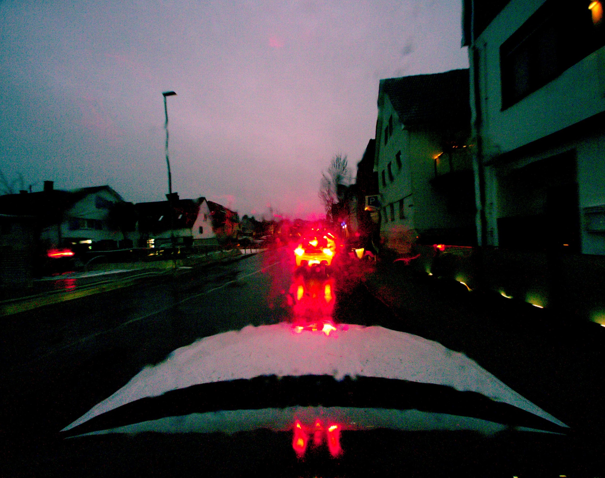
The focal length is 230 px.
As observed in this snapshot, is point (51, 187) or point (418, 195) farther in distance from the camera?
point (51, 187)

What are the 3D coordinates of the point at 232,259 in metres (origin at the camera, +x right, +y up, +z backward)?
(-5.19, -1.49, -15.86)

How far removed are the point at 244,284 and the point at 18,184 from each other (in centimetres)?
1384

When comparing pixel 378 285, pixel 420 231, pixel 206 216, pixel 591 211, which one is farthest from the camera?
pixel 206 216

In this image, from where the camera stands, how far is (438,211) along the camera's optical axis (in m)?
11.9

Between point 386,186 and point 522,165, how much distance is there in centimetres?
1178

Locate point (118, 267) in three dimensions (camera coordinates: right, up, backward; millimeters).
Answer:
(-10094, -1584, -12154)

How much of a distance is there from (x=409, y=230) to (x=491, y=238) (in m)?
6.21

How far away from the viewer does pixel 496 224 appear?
21.8 feet

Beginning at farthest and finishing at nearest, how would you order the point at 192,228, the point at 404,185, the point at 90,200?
the point at 192,228 → the point at 90,200 → the point at 404,185

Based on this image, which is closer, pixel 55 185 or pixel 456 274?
pixel 456 274

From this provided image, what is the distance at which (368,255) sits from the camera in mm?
13151

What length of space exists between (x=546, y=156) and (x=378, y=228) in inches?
620

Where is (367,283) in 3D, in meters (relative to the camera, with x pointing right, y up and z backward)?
(1.91, -1.42, -7.07)

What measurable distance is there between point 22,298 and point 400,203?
53.4 feet

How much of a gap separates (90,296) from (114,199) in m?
25.4

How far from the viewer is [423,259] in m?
6.62

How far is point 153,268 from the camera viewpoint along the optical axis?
1180 centimetres

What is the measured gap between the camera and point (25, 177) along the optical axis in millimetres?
11515

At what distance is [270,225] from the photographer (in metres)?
39.5

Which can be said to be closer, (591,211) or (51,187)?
(591,211)

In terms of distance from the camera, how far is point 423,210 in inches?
472

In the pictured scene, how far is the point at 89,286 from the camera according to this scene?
22.9 ft
